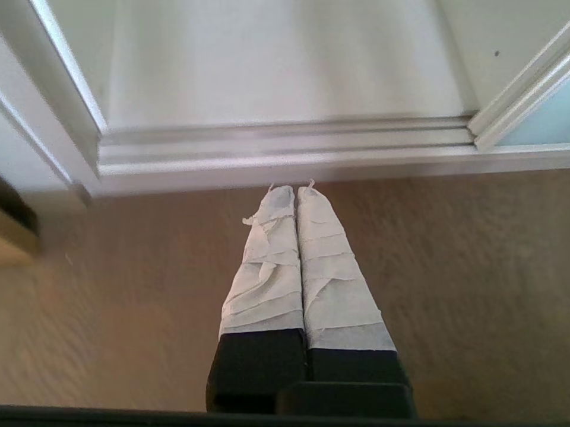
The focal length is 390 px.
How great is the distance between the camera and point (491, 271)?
2.493ft

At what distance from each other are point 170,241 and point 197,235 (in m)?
0.049

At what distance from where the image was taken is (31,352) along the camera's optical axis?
571 millimetres

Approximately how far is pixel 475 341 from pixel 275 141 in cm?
50.6

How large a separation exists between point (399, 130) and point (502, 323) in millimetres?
401

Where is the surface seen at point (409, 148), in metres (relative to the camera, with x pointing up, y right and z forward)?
(0.124, 0.238, 0.759)

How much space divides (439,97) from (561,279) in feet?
1.388

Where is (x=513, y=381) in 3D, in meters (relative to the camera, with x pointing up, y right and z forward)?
(-0.288, 0.389, 0.682)

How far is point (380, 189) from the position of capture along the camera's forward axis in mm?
796

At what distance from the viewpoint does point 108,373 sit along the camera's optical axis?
57.8 cm

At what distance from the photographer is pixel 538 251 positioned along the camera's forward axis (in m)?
0.791

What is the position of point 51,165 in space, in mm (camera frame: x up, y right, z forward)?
(72, -353, 557)

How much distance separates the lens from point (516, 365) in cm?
69.5

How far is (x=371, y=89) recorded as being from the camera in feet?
2.626

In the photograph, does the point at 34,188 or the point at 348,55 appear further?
the point at 348,55

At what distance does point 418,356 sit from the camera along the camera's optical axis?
26.62 inches

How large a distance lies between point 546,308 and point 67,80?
0.904 m

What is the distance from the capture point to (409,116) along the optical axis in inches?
30.99

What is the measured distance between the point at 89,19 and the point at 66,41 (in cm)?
15.4

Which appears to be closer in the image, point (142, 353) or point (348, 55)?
point (142, 353)
